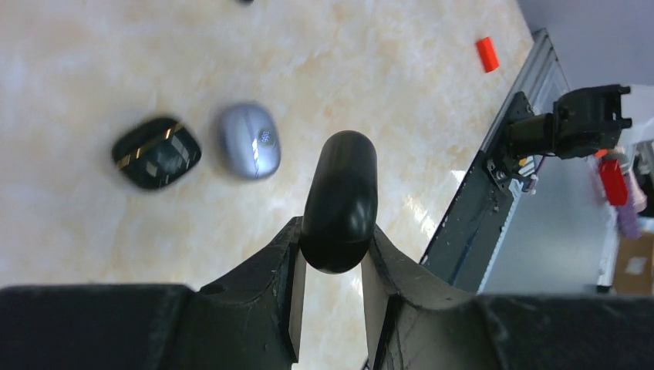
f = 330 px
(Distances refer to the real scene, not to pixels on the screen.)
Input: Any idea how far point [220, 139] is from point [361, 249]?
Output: I'd say 7.9 in.
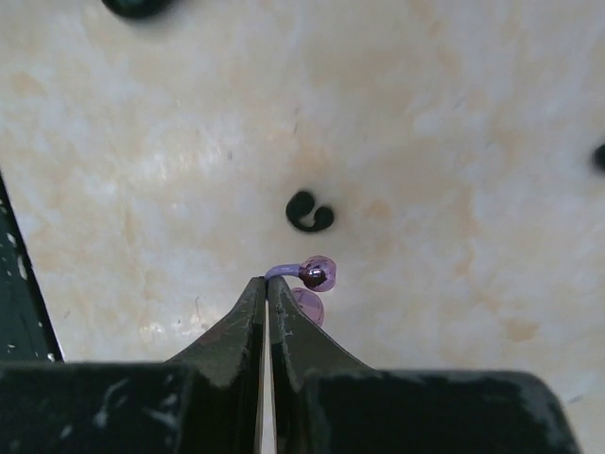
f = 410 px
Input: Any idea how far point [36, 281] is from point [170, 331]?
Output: I'd say 3.4 in.
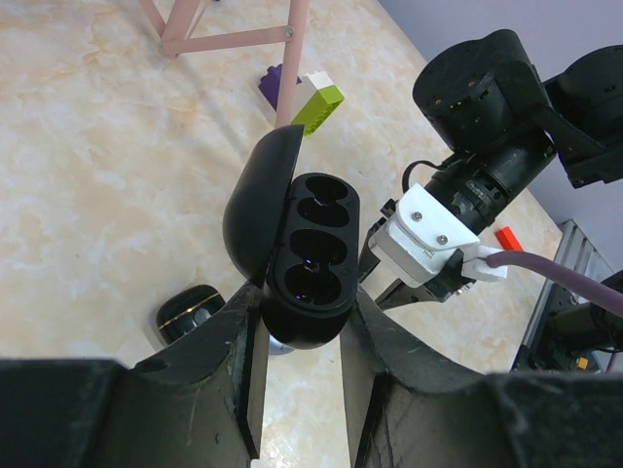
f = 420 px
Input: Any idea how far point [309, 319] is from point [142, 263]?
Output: I'd say 10.1 in.
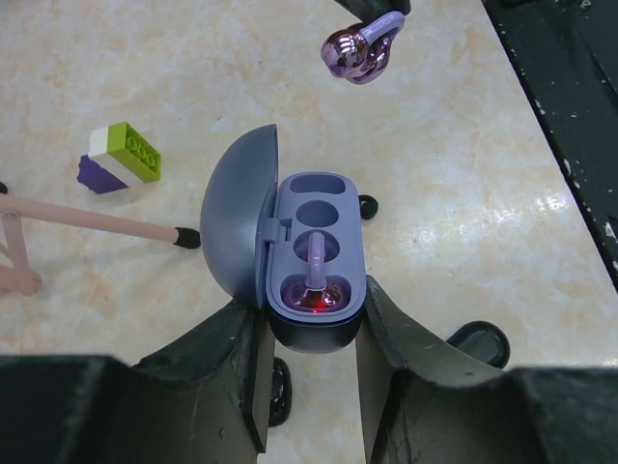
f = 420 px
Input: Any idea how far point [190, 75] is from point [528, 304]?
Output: I'd say 17.1 in.
